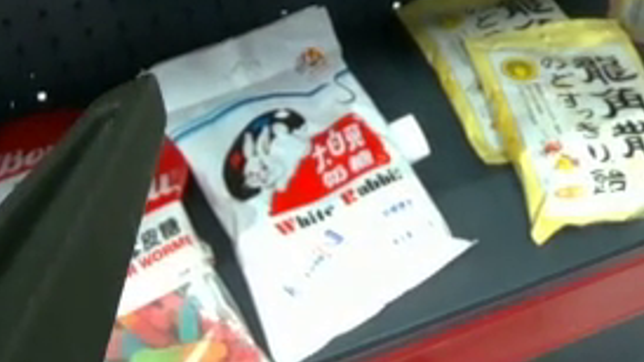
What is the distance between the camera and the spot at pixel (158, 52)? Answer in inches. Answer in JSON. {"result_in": 24.3}
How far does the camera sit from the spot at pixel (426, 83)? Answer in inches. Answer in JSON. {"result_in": 23.3}
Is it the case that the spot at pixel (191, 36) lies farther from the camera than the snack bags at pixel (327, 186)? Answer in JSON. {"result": true}
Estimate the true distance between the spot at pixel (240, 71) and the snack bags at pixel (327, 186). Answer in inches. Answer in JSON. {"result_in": 4.4}
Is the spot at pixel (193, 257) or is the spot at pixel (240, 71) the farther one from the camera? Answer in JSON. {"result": "spot at pixel (240, 71)"}
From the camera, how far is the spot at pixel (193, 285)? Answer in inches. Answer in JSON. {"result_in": 18.1}
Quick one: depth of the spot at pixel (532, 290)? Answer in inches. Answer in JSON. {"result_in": 18.7}
